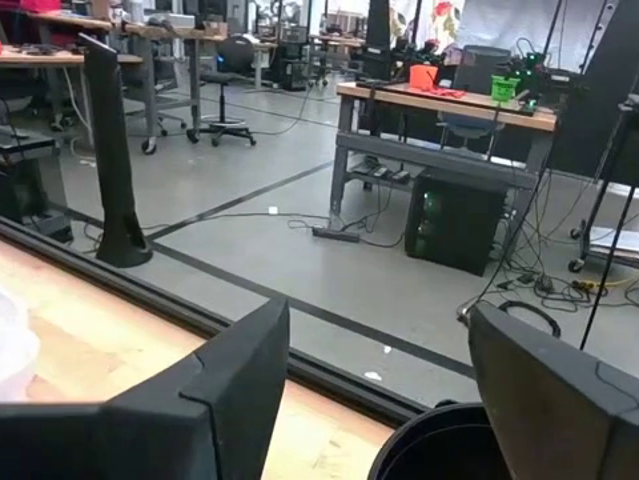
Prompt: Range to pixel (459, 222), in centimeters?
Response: It's 233.8 centimeters away.

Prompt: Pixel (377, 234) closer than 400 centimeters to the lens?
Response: Yes

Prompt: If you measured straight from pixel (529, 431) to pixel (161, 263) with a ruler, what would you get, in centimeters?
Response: Approximately 225.1 centimeters.

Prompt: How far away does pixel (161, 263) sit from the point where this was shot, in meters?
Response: About 2.172 meters.

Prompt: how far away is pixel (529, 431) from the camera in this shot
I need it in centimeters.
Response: Roughly 7.6 centimeters from the viewpoint.

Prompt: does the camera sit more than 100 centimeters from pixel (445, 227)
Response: Yes

